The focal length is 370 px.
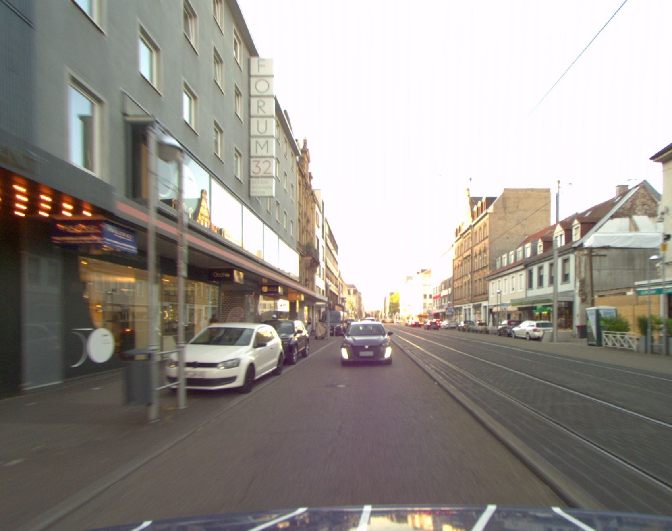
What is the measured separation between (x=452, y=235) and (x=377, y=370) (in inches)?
2739

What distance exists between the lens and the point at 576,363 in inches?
456

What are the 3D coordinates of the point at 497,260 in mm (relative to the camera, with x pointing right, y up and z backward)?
(22092, 684, -48297)

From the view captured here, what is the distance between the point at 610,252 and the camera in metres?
27.1

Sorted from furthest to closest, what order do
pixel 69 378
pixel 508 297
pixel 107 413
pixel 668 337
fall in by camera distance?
pixel 508 297
pixel 668 337
pixel 69 378
pixel 107 413

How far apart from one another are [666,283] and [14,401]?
2453 centimetres

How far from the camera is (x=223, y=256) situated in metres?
12.8

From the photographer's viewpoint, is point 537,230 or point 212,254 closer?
point 212,254

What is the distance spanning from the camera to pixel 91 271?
11714mm

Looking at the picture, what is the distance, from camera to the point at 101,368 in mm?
9334

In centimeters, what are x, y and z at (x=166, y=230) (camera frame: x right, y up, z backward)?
(-393, 75, -934)

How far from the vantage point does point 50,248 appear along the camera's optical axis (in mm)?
7673

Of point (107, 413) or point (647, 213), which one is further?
point (647, 213)

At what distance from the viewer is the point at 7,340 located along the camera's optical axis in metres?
7.13

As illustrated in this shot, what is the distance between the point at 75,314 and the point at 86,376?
149 cm

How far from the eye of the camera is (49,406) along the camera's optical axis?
22.8ft

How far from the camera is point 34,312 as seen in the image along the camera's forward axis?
7.74 metres

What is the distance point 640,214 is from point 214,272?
31798mm

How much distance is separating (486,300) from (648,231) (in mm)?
24113

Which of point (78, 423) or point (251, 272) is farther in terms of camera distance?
point (251, 272)

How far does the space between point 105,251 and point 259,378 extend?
3948 millimetres

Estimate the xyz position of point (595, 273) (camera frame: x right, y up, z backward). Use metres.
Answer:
(20.30, -0.62, -26.97)

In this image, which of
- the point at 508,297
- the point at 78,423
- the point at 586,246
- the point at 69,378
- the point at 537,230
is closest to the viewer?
the point at 78,423
